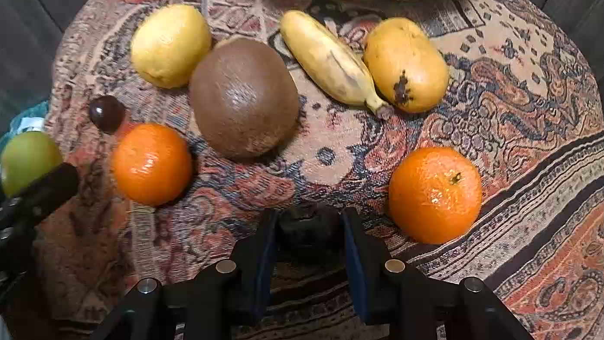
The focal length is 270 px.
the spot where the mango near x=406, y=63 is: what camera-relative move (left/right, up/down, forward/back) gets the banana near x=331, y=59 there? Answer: 4.0 cm to the right / 0.6 cm down / 1.6 cm back.
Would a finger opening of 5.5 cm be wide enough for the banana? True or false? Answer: True.
